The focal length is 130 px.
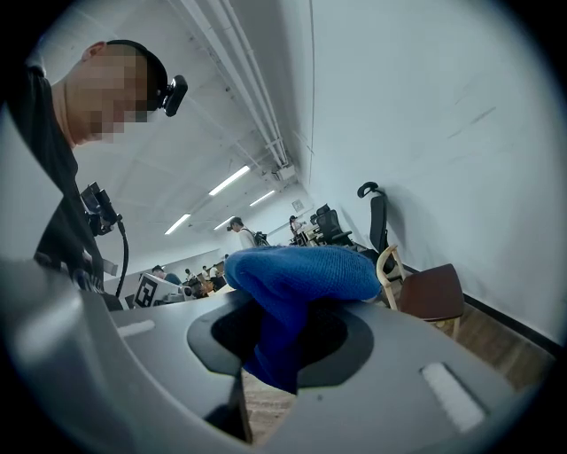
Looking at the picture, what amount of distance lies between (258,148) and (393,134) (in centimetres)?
363.0

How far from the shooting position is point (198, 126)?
83.63 inches

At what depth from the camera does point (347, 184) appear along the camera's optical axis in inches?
71.42

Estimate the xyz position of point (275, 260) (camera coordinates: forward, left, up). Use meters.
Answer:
(0.075, 0.004, -0.021)

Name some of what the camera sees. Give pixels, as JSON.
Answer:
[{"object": "chair", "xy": [430, 292]}]

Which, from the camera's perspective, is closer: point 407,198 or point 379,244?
point 407,198

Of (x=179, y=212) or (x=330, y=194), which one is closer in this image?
(x=330, y=194)

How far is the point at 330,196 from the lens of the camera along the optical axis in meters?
3.009

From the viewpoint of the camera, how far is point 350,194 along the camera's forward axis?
6.232 feet

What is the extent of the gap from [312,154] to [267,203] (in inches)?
133.64

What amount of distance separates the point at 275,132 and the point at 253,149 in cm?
140.8

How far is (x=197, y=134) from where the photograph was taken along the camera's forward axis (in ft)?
7.417

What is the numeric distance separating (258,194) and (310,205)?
7.223 ft

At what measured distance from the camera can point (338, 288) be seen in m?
0.068

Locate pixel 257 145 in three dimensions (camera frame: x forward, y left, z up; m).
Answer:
(3.442, 0.725, 2.183)

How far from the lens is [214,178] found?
367.3 centimetres

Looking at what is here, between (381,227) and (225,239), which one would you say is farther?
(225,239)

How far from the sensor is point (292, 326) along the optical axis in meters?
0.072
